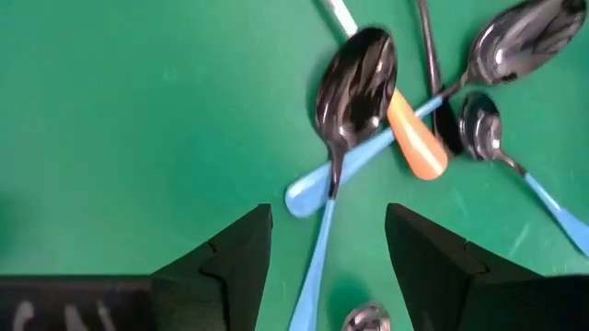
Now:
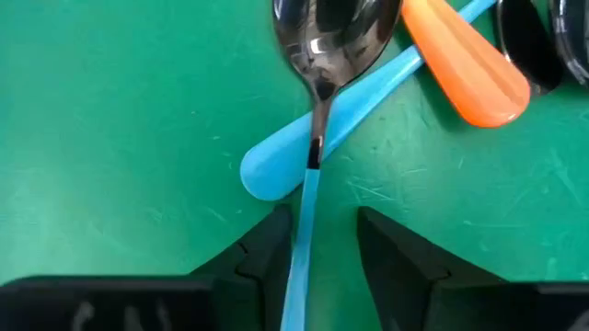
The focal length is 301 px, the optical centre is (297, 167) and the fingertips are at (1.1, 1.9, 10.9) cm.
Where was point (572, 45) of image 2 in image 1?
[468, 138]
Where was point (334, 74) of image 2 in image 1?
[346, 140]
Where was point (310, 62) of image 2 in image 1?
[335, 131]
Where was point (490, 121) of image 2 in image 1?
[429, 176]
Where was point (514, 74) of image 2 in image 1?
[442, 154]
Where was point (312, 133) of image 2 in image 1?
[331, 175]
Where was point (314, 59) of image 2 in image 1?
[338, 129]
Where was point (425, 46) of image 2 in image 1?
[397, 130]
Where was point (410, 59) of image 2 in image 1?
[388, 137]
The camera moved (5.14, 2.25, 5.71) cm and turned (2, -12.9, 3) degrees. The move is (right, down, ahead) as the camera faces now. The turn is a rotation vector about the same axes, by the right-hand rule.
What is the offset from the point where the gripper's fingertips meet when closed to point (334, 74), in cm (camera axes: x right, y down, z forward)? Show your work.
In image 1: (346, 140)
Lens distortion: small
Corrected for the turn = (346, 140) rotated by (-2, 12.9, -3) degrees = (418, 145)
Disparity in x = 418 - 334 = 84 px
Pixels from centre = 418 - 297 = 121 px
Depth = (focal length × move right - pixels from centre × move ahead) / disparity = (301 × 5.14 - 121 × 5.71) / 84 = (1547.14 - 690.91) / 84 = 856.23 / 84 = 10.2 cm
Right of the camera = (x - centre x) × depth / focal length = (334 - 297) × 10.2 / 301 = 1.3 cm
Down from the camera = (y - centre y) × depth / focal length = (74 - 167) × 10.2 / 301 = -3.2 cm
From the fingertips = (right, down, depth) - fingertips = (1.3, -3.2, 10.2) - (1.1, 1.9, 10.9) = (0.2, -5.1, -0.7) cm
Would closing now pinch that exact spot? no
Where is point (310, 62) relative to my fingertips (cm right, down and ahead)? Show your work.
In image 1: (335, 131)
Lens distortion: small
Corrected for the turn = (335, 131) rotated by (-2, 12.9, -3) degrees = (405, 136)
Disparity in x = 405 - 310 = 95 px
Pixels from centre = 405 - 297 = 108 px
Depth = (focal length × move right - pixels from centre × move ahead) / disparity = (301 × 5.14 - 108 × 5.71) / 95 = (1547.14 - 616.68) / 95 = 930.46 / 95 = 9.8 cm
Right of the camera = (x - centre x) × depth / focal length = (310 - 297) × 9.8 / 301 = 0.4 cm
Down from the camera = (y - centre y) × depth / focal length = (62 - 167) × 9.8 / 301 = -3.4 cm
From the fingertips = (right, down, depth) - fingertips = (0.4, -3.4, 9.8) - (1.1, 1.9, 10.9) = (-0.7, -5.3, -1.1) cm
Would closing now pinch that exact spot? no
